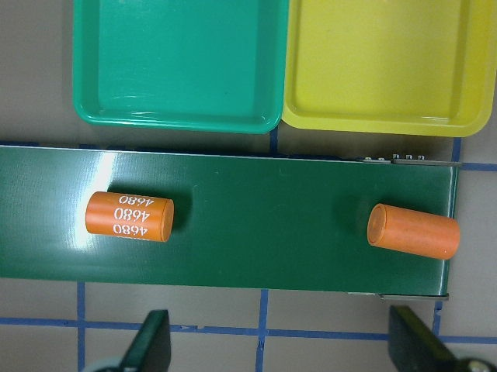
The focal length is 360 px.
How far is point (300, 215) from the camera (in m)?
0.408
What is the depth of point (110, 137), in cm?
46.2
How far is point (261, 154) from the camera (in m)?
0.466
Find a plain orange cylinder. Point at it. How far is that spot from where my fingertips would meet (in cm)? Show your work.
Where the fingertips would meet: pixel (276, 315), depth ≈ 16.0 cm
Plain orange cylinder: pixel (397, 229), depth ≈ 38.2 cm
Ahead = object depth - fingertip depth = 38.2 - 16.0 = 22.2 cm
Right of the fingertips ≈ 14.5 cm
Down from the fingertips ≈ -1.2 cm
Straight-line distance = √(ahead² + right² + down²) = √(22.2² + 14.5² + (-1.2)²) = 26.5 cm
